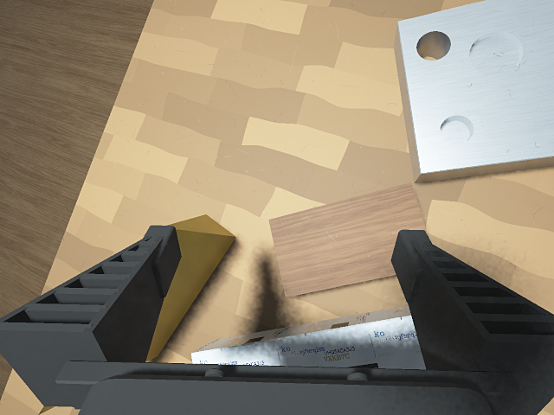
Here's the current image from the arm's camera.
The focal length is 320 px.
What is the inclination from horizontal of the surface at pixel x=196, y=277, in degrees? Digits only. 90
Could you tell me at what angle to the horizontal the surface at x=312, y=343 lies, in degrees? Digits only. 0
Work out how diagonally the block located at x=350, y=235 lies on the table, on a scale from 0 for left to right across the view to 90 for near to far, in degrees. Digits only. 13
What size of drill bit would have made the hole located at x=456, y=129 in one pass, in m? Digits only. 0.018
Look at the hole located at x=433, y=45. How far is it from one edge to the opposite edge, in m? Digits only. 0.019
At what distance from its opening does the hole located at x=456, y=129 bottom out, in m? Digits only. 0.008
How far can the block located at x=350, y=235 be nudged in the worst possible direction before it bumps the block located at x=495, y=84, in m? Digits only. 0.007
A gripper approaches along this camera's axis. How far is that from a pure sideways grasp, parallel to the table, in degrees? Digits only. 73
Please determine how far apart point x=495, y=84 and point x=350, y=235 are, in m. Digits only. 0.119
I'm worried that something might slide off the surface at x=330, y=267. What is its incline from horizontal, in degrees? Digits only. 0
